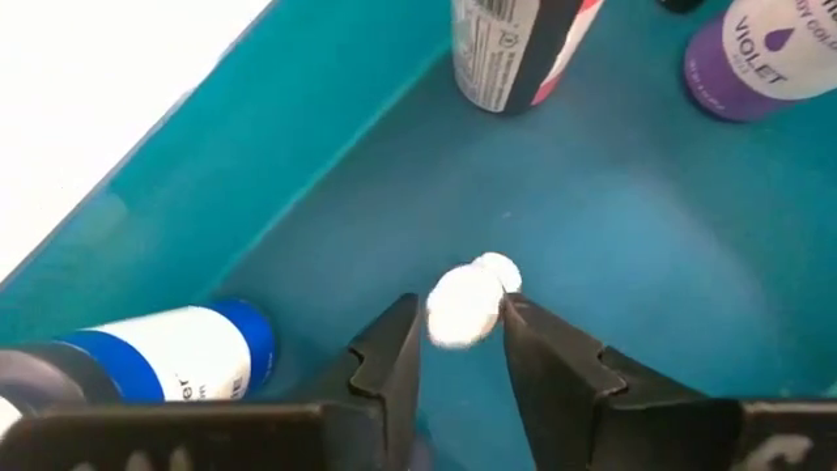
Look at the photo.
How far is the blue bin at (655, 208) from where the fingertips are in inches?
3.0 in
